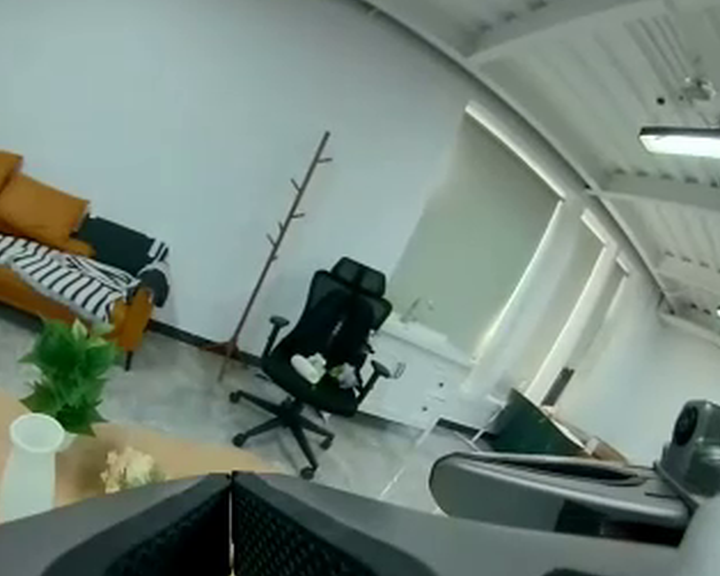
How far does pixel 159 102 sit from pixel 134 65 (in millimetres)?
295

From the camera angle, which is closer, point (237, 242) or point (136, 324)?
point (136, 324)

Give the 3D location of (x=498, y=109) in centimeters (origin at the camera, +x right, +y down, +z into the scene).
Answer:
(119.5, -142.0, 279.5)

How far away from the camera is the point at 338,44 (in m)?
2.13

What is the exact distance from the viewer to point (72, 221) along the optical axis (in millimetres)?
1552

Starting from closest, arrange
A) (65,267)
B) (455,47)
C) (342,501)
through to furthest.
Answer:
1. (342,501)
2. (65,267)
3. (455,47)

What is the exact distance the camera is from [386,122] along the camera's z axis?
2411mm

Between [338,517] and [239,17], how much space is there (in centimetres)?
258.2

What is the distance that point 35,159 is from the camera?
1459 millimetres

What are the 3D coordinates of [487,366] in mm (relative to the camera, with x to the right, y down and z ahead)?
(1290, 755, 3585)

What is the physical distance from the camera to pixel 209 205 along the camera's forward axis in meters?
2.06

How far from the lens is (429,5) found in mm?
2183

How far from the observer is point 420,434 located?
9.365ft

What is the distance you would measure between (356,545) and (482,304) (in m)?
3.46

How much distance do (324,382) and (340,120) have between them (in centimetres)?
168.7

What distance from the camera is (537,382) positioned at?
13.223ft

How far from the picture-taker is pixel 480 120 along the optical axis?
2.82 metres

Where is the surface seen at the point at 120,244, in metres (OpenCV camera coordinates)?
(-1.453, -0.292, 1.788)

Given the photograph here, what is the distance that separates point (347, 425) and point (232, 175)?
1910 millimetres

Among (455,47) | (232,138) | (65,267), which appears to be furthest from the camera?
(455,47)

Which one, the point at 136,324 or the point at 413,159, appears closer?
the point at 136,324

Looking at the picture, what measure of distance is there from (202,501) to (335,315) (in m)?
1.94

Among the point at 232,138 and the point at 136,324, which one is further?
the point at 232,138
